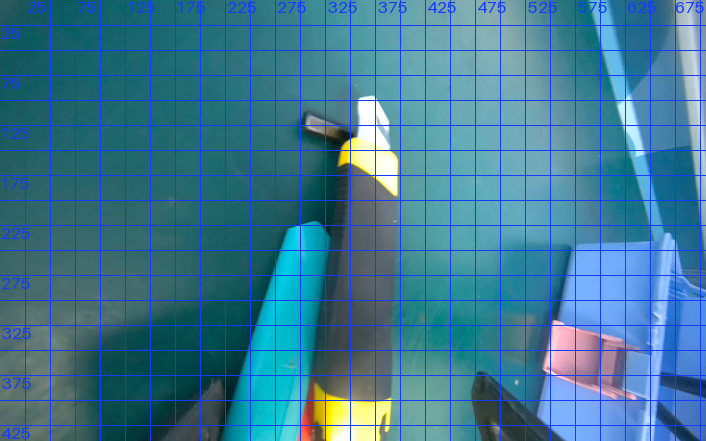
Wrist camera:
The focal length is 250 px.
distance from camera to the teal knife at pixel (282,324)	9.5 cm
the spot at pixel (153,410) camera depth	8.4 cm
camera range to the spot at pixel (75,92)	7.4 cm
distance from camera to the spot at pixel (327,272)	10.1 cm
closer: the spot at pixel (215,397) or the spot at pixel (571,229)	the spot at pixel (215,397)
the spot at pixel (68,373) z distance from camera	7.4 cm
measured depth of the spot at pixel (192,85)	8.9 cm
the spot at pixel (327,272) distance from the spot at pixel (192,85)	8.2 cm
